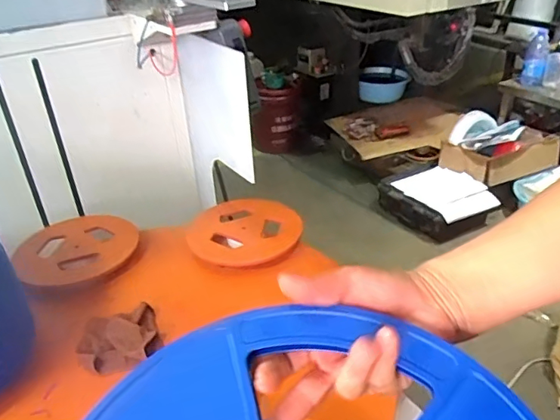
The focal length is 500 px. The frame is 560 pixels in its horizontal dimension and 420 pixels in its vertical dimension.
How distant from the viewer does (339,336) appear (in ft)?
1.096

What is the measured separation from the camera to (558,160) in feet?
7.114

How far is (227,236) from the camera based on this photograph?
3.854 ft

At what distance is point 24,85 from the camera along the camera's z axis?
117.5 centimetres

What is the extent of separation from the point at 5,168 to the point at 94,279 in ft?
1.197

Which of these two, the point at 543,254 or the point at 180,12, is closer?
the point at 543,254

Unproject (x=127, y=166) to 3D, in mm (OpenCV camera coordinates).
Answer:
(-442, -126, 1456)

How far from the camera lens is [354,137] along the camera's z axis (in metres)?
2.474

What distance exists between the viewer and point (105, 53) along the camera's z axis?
48.09 inches

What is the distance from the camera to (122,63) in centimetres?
125.4

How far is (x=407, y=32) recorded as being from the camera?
263.0cm

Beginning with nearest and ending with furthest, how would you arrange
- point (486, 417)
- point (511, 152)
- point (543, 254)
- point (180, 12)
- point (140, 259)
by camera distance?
1. point (486, 417)
2. point (543, 254)
3. point (180, 12)
4. point (140, 259)
5. point (511, 152)

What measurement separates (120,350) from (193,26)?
679mm

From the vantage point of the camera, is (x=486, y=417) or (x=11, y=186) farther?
(x=11, y=186)

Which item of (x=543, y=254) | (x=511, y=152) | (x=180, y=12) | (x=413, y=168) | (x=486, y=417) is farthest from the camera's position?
(x=413, y=168)

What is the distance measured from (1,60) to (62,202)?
0.426 meters

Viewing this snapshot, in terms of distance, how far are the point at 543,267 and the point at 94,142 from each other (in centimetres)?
124.2

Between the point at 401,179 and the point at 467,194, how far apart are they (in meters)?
0.281

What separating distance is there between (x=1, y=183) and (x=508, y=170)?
186.9 centimetres

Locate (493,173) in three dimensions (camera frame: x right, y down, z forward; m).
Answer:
(0.906, -0.155, 2.077)

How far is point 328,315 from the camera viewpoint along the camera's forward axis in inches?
13.61

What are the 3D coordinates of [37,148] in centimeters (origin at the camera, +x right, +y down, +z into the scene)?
(-61.7, -15.7, 128.6)

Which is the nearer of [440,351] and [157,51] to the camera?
[440,351]
